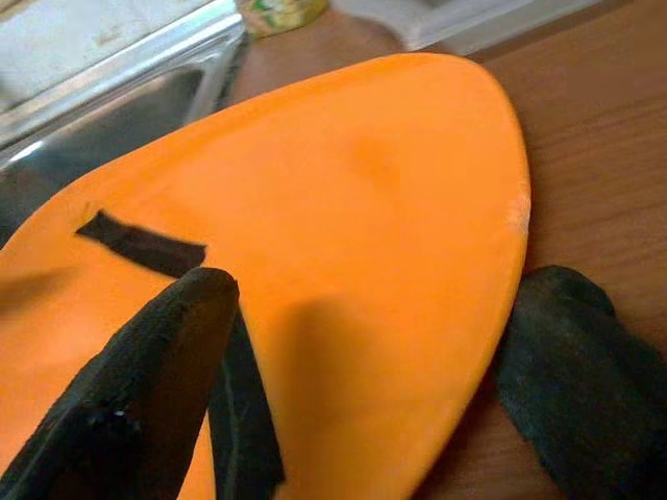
- If you stretched a string from the plate near x=344, y=259 straight to pixel x=25, y=293, how long would it be?
[A] 79.1 cm [B] 173.2 cm [C] 16.5 cm [D] 36.2 cm
- C
- The plate near x=344, y=259: less than 9 cm from camera?
[A] No [B] Yes
- A
- What's the distance to pixel x=212, y=311 from the camera position?
[A] 4.2 cm [B] 8.7 cm
- B
- Camera-to-pixel x=73, y=300 range?
[A] 32.3 cm [B] 17.6 cm
- B
